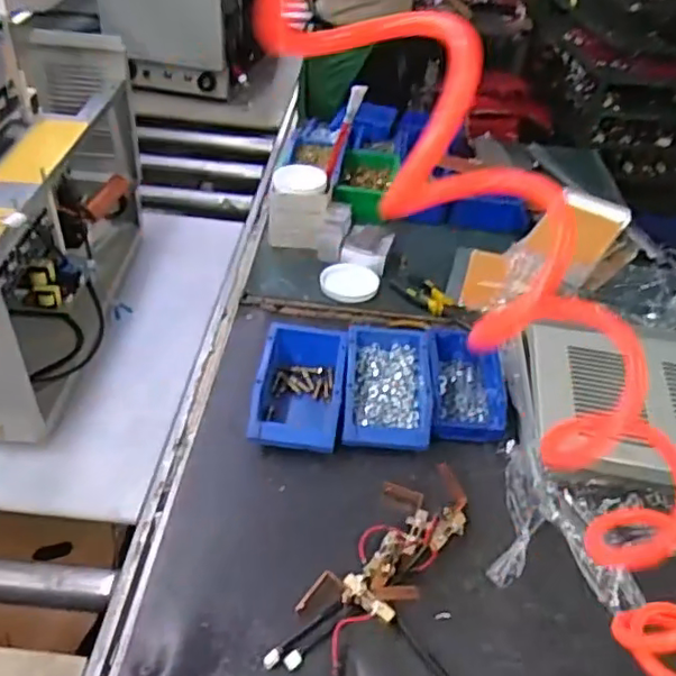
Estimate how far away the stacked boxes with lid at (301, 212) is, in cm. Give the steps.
Opposite edges: (297, 163), (297, 249)
Real span ~ 15.6 cm
Span in pixels = 249 - 163 = 86 px
Focal length ~ 660 px
Depth = focal length * real span / span in pixels = 660 * 15.6 / 86 = 119.7 cm
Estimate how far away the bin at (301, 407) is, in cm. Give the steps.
Opposite edges: (307, 326), (290, 449)
Real span ~ 17.0 cm
Span in pixels = sqrt((307 - 290)**2 + (449 - 326)**2) = 124 px
Depth = focal length * real span / span in pixels = 660 * 17.0 / 124 = 90.5 cm
